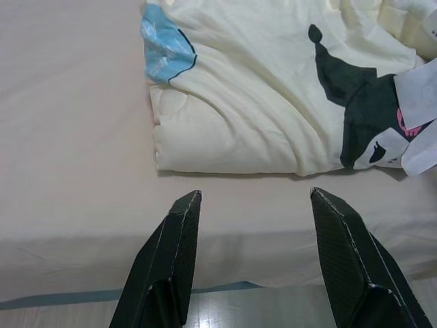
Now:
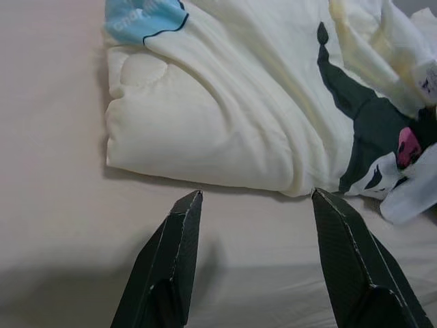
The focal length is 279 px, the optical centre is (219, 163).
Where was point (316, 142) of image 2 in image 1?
[310, 132]
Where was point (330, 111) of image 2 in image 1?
[319, 105]
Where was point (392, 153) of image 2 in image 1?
[390, 129]
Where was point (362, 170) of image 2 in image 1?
[360, 148]
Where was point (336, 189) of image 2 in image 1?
[341, 166]
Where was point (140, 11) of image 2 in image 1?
[165, 58]
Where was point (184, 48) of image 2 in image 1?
[196, 81]
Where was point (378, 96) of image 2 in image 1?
[378, 75]
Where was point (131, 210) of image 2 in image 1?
[178, 197]
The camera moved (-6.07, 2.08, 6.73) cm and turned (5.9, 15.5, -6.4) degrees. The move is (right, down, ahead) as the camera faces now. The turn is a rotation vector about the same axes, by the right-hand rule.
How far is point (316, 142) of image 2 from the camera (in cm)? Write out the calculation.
In image 1: (310, 132)
Lens distortion: small
With the camera's turn undone = (310, 132) rotated by (-5.9, -15.5, 6.4) degrees = (232, 167)
Disparity in x = 232 - 316 = -84 px
Pixels from centre = 232 - 219 = 13 px
Depth = (focal length * move right - pixels from centre * move ahead) / disparity = (279 * (-6.07) - 13 * 6.73) / (-84) = (-1693.53 - 87.49) / (-84) = -1781.02 / (-84) = 21.2 cm
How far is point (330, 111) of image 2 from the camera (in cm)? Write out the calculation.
In image 1: (319, 105)
Lens distortion: small
With the camera's turn undone = (319, 105) rotated by (-5.9, -15.5, 6.4) degrees = (243, 144)
Disparity in x = 243 - 330 = -87 px
Pixels from centre = 243 - 219 = 24 px
Depth = (focal length * move right - pixels from centre * move ahead) / disparity = (279 * (-6.07) - 24 * 6.73) / (-87) = (-1693.53 - 161.52) / (-87) = -1855.05 / (-87) = 21.3 cm
